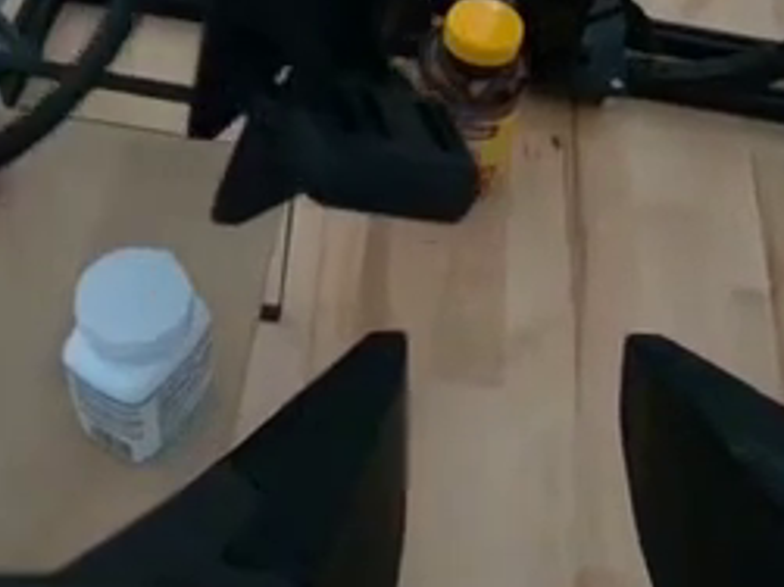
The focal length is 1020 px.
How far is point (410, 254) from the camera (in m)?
0.661
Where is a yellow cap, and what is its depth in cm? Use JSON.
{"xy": [482, 20], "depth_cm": 61.0}
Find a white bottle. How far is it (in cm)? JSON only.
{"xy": [135, 348], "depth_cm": 33.9}
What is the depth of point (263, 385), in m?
0.586
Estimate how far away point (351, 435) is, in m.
0.079
